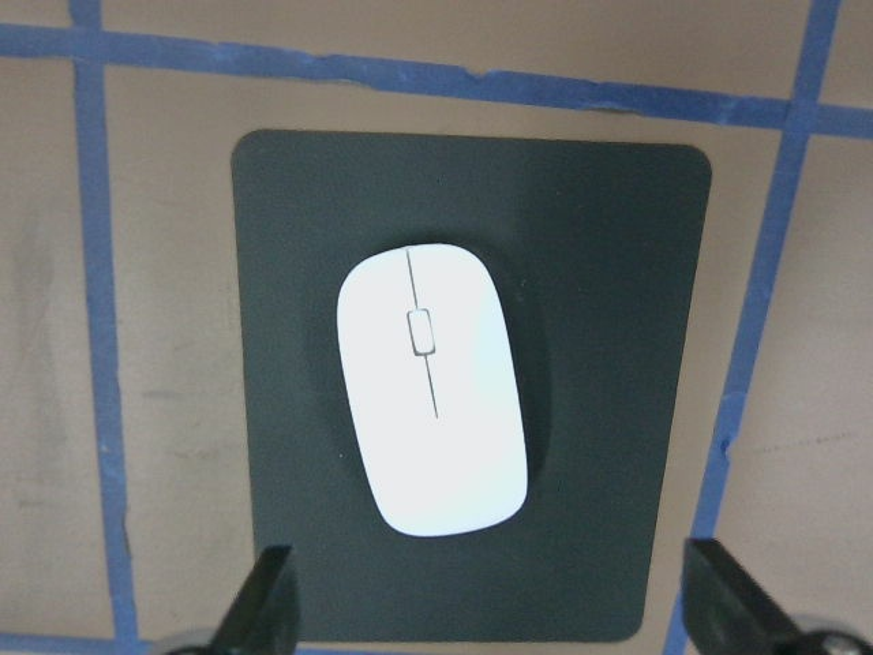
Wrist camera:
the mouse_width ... 57 millimeters
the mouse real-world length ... 109 millimeters
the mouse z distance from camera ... 212 millimeters
